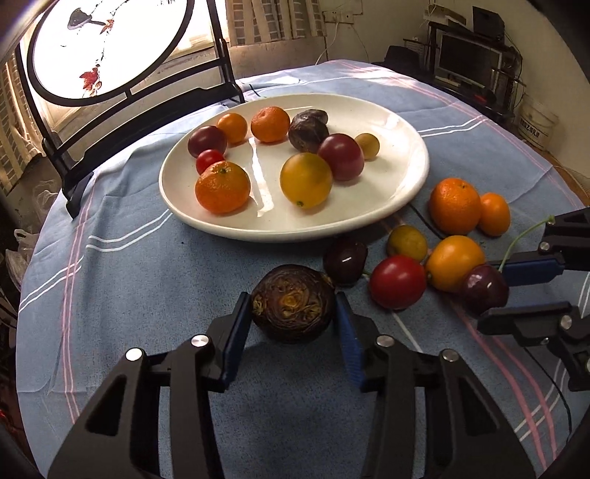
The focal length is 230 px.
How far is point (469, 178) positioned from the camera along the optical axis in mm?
183

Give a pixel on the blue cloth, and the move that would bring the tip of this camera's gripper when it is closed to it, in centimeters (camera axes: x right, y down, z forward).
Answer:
(129, 279), offset (-13.3, -0.4, 2.0)

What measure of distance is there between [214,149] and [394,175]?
0.17m

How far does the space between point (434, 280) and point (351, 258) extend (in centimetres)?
5.5

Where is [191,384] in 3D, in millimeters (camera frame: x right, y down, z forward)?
(-30, 43, 54)

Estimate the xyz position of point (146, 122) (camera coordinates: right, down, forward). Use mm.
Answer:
(-244, -201, 285)

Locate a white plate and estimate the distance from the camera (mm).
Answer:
(387, 122), 213 mm

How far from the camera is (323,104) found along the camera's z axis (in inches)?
10.31

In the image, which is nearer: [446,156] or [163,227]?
[163,227]

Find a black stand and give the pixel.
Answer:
[110, 48]

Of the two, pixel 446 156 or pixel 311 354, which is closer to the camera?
pixel 311 354

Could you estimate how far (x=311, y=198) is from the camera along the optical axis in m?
0.15

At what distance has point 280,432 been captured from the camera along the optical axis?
0.278ft

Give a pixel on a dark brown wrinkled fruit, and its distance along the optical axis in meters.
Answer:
(292, 302), 0.106 meters

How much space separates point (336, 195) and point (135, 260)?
0.18 meters

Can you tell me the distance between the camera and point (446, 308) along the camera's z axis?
0.374 ft

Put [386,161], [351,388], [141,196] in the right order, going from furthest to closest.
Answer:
[141,196]
[386,161]
[351,388]

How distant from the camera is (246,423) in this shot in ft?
0.29

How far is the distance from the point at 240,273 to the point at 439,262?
0.409 ft

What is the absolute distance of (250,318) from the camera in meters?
0.11

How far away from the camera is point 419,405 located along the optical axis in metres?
0.08
